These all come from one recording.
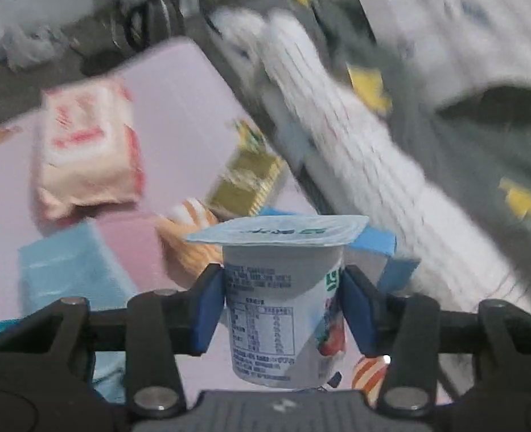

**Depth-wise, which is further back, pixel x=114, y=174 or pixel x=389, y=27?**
pixel x=389, y=27

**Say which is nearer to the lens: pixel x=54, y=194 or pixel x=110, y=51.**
pixel x=54, y=194

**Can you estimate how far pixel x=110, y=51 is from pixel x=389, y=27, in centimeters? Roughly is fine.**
117

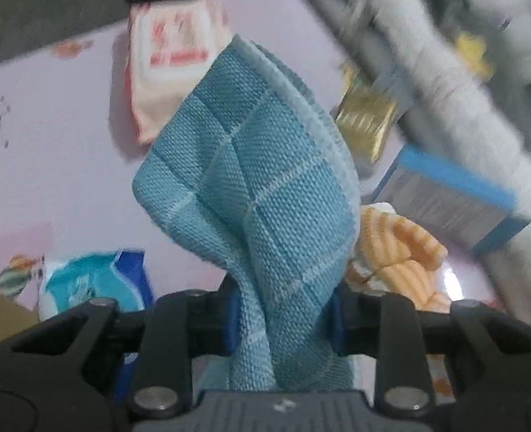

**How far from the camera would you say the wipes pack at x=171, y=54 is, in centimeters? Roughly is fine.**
39

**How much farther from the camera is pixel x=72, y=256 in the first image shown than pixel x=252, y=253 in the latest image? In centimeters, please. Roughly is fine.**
23

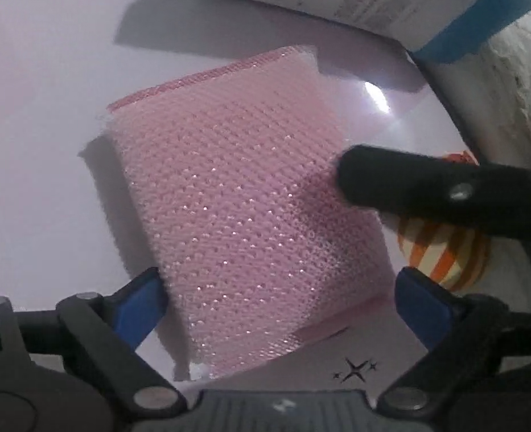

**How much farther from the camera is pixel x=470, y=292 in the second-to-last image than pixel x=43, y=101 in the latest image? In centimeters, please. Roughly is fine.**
19

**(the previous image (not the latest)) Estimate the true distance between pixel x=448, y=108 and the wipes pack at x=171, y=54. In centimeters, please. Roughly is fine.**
28

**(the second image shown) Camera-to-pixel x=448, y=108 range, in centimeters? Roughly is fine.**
38

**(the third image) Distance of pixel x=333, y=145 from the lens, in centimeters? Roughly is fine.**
14

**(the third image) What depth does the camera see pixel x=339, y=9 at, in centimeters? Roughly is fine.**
16

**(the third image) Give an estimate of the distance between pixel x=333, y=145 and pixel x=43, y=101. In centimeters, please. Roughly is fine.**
12

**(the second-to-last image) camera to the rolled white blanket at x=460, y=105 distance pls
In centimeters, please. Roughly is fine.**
37

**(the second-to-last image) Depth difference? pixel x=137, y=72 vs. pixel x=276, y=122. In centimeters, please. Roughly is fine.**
27

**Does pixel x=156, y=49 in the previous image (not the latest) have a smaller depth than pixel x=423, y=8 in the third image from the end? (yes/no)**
Yes

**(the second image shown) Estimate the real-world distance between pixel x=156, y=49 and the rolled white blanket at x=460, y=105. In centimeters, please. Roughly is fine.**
31

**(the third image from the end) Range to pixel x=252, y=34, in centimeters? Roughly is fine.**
52

